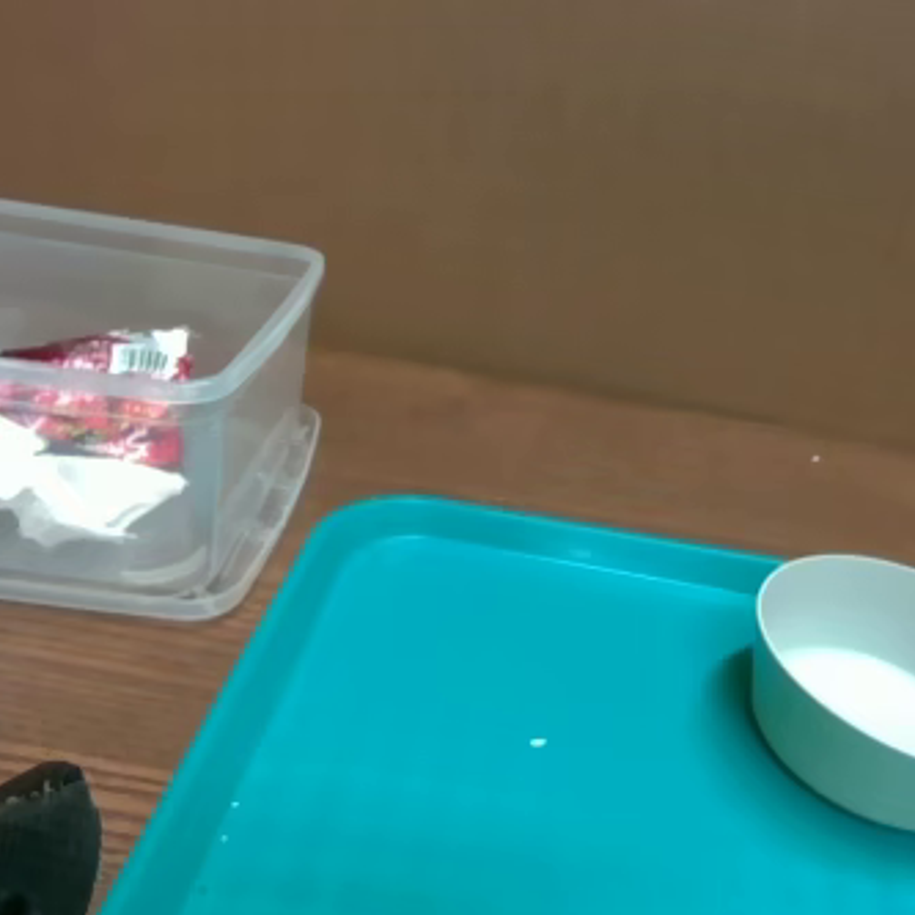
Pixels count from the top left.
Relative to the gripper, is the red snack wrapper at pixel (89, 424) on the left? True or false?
true

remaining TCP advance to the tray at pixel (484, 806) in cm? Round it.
Looks like 15 centimetres.

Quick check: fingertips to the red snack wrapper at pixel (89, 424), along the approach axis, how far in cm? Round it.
Roughly 23 centimetres.

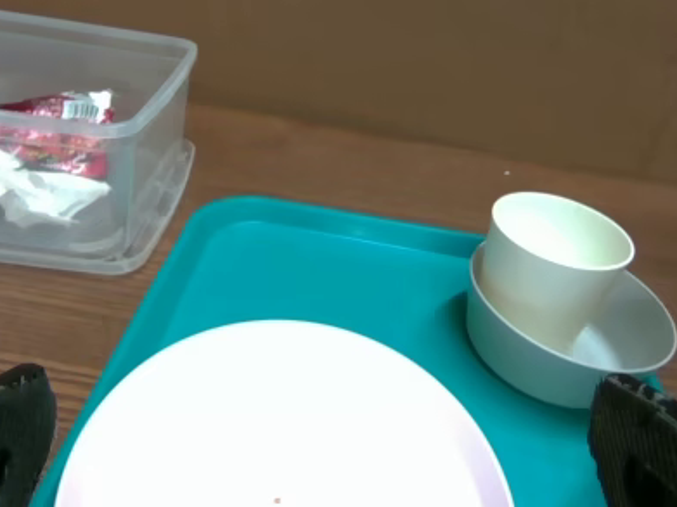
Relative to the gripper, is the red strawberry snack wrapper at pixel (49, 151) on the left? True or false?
true

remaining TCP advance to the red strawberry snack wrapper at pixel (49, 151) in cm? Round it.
Looks like 23 centimetres.

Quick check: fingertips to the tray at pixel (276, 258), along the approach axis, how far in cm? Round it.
Roughly 26 centimetres.

